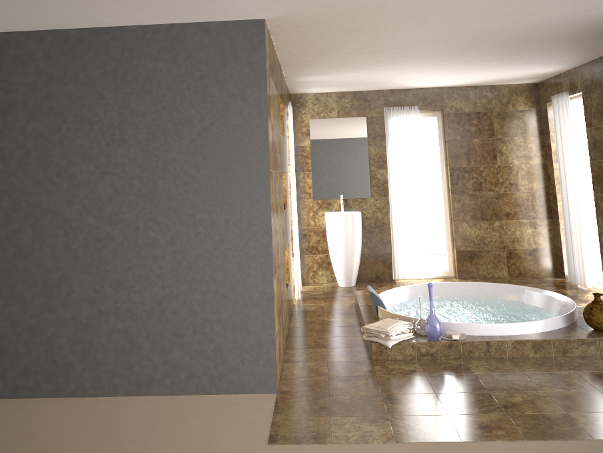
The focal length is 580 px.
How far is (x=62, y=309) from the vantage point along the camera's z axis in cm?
408

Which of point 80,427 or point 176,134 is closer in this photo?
point 80,427

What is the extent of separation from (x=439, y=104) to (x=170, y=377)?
16.9 ft

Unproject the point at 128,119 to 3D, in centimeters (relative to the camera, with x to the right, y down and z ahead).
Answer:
(-121, -74, 396)

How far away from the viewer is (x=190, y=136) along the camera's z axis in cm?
396

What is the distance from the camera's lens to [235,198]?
3986 mm

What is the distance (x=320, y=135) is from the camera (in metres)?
7.71

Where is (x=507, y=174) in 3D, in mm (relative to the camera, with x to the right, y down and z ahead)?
(2706, -682, 7698)

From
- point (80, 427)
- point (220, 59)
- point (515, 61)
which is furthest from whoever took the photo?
point (515, 61)

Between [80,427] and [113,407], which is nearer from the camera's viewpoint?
[80,427]

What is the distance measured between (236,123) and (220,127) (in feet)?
0.38

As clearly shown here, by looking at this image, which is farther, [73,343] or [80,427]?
[73,343]

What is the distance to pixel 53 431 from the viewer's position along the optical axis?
3.61 metres

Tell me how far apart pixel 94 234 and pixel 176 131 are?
892 millimetres

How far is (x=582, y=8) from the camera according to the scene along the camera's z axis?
13.0ft

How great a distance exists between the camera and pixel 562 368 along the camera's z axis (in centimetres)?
438

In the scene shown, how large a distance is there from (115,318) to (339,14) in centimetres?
257

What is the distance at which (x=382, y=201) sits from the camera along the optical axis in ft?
25.5

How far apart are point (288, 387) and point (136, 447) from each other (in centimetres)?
112

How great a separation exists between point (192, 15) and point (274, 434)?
258 centimetres

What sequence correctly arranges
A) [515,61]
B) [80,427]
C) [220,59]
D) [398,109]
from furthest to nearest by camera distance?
[398,109]
[515,61]
[220,59]
[80,427]

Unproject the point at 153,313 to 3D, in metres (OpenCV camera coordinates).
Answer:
(-0.99, 0.56, 4.07)

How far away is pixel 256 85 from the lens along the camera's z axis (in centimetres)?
392
